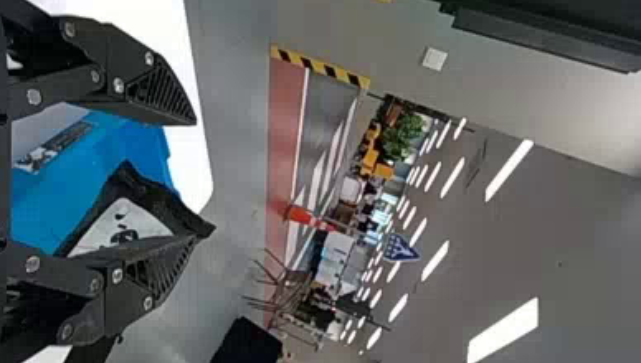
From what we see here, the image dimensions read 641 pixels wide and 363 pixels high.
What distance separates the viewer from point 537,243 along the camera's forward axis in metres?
3.41

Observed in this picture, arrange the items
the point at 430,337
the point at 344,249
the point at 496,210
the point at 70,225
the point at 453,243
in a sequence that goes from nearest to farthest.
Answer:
the point at 70,225 < the point at 496,210 < the point at 430,337 < the point at 453,243 < the point at 344,249

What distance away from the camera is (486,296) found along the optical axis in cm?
399.8

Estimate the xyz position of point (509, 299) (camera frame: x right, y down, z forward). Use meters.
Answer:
(1.843, 1.154, 3.519)

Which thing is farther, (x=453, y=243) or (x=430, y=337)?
(x=453, y=243)

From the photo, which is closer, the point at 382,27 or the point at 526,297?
the point at 382,27

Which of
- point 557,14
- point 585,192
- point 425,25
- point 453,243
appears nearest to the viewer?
point 557,14

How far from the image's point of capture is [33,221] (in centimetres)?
43.9

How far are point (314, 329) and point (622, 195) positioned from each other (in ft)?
21.57

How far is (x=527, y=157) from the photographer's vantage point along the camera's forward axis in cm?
437.2

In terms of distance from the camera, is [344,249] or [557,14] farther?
[344,249]

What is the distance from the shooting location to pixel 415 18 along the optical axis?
215.3cm

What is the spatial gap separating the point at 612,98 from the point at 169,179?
244.0cm

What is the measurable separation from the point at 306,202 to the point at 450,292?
2.68m

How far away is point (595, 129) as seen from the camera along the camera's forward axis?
2197 millimetres

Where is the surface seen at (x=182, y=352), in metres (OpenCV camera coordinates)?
(-1.358, 1.684, 3.464)

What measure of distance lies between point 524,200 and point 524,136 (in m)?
1.93

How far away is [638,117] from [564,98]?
391mm

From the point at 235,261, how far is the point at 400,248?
2259 mm

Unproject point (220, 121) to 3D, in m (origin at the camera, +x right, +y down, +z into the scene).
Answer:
(-0.705, -0.426, 2.497)

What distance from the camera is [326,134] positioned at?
18.956ft

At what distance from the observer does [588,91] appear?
206.6 centimetres

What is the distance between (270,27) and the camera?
2.57 meters
